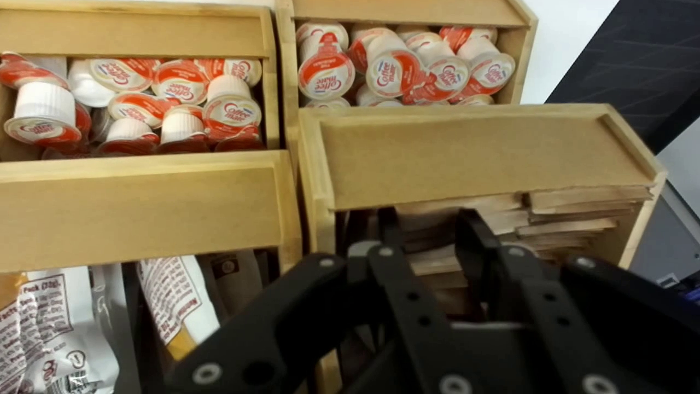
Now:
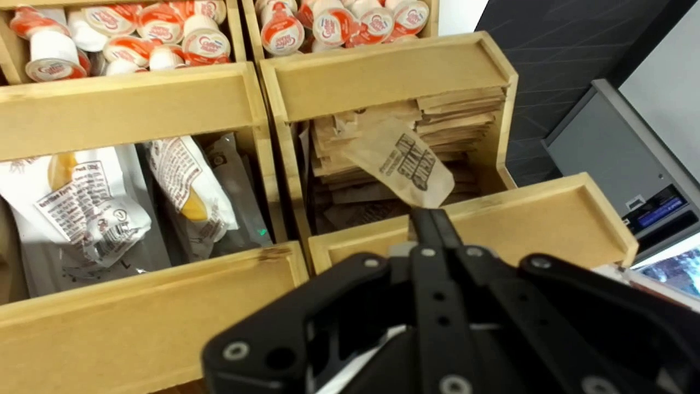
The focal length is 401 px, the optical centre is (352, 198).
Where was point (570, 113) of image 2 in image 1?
hidden
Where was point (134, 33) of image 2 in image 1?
[148, 90]
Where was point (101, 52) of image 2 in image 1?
[106, 108]
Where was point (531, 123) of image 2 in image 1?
hidden
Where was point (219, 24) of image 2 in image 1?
[251, 87]
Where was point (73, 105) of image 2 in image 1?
[37, 197]
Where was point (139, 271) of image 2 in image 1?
out of view
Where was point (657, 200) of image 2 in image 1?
[690, 283]
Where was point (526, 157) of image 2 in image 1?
hidden
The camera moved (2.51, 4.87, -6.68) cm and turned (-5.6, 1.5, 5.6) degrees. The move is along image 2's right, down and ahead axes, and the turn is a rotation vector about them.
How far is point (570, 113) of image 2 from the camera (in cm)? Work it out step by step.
Match in image 1: hidden, so can't triangulate
Depth by eye ≈ 234.4 cm
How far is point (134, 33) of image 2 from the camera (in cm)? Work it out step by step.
Match in image 1: (148, 90)
Lens distortion: small
Without the rotation = (148, 90) rotated by (5.6, -1.5, -5.6) degrees = (116, 67)
Shift in y = 67 - 33 = 34 px
Pixels from centre = 67 - 198 = -131 px
Depth = (focal length × move down - pixels from centre × move ahead) / shift = (401 × 4.87 - (-131) × (-6.68)) / 34 = (1952.87 - 875.08) / 34 = 1077.79 / 34 = 31.7 cm
